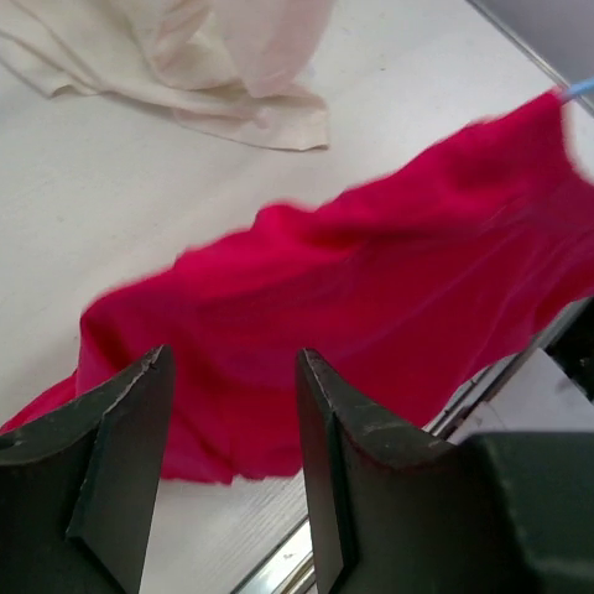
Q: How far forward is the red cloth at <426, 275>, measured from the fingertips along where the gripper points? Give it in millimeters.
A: Approx. 39 mm.
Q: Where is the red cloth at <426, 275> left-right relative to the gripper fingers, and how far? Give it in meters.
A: 0.070 m right.
